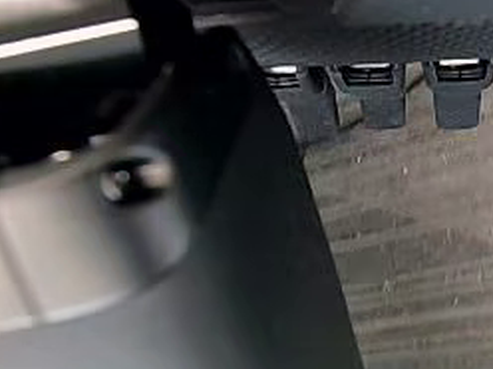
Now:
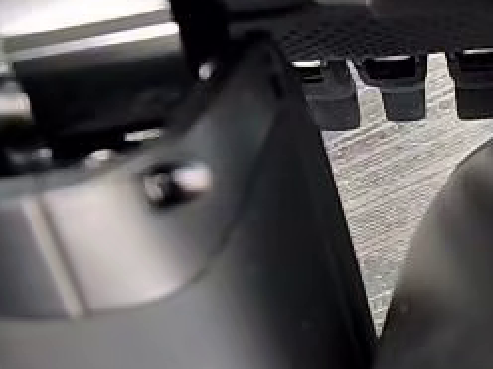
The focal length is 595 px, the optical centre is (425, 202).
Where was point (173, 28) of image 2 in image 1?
moved
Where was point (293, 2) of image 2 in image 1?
on the gripper
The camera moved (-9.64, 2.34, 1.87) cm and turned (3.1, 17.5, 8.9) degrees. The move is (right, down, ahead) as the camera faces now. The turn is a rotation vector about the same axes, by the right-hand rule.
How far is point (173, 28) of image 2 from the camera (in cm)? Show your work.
In image 1: it moved, so can't triangulate
Estimated depth ~ 5.5 cm
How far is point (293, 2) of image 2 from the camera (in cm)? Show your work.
In image 1: it moves with the camera, so can't triangulate
Estimated depth ~ 7.0 cm
